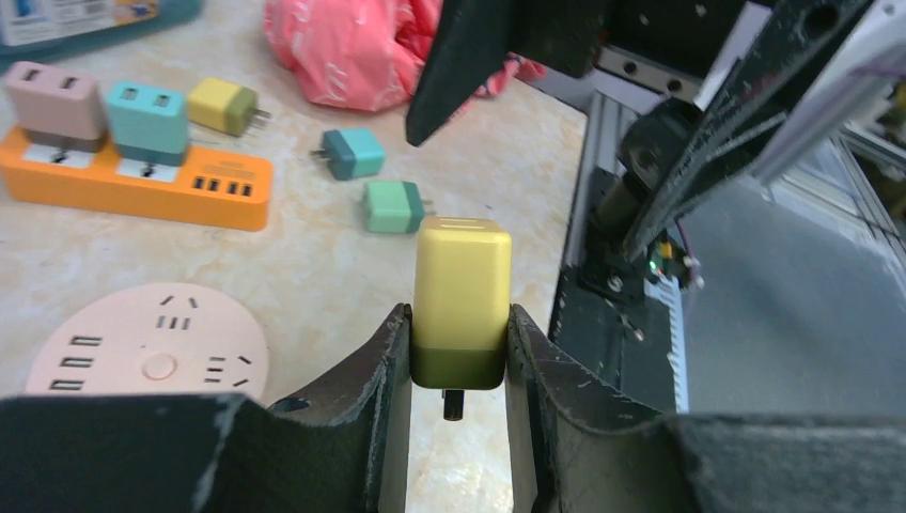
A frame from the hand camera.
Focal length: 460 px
Question: will need to grip the teal plug seen at (350, 150), how wide is it
Answer in a sentence.
Answer: The width across the teal plug seen at (350, 150) works out to 0.052 meters.

Question: What's the z-distance of the teal plug seen at (350, 150) from the camera? Answer in a sentence.
Answer: Measured from the camera, the teal plug seen at (350, 150) is 0.402 meters away.

Question: The orange power strip or the yellow plug seen at (461, 305): which one is nearer the camera? Answer in a sentence.
Answer: Between the orange power strip and the yellow plug seen at (461, 305), the one more in the foreground is the yellow plug.

